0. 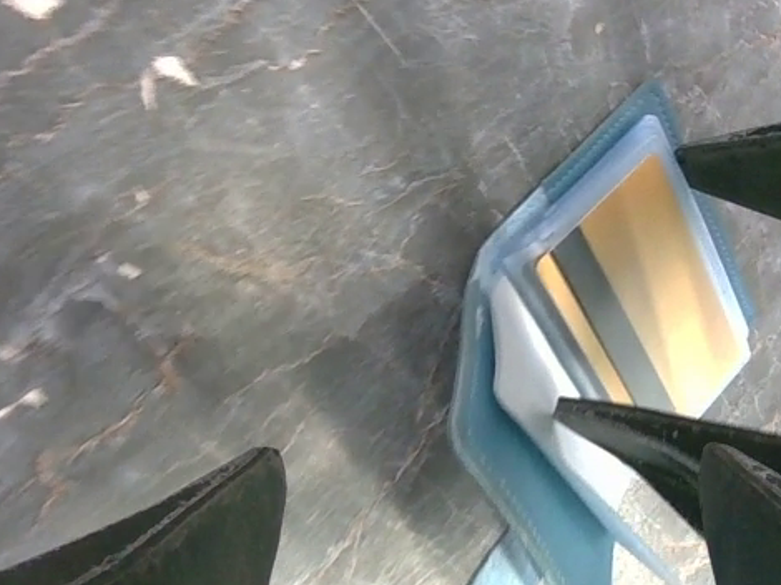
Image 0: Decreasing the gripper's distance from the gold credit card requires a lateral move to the right.
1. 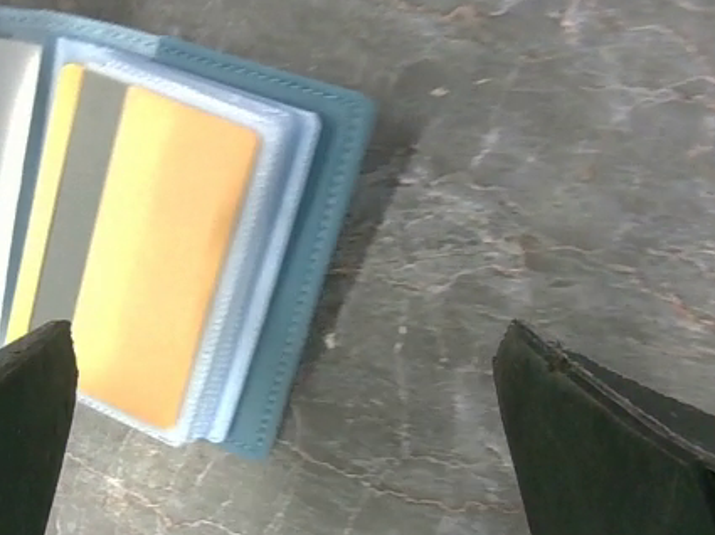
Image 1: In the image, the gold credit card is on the left.
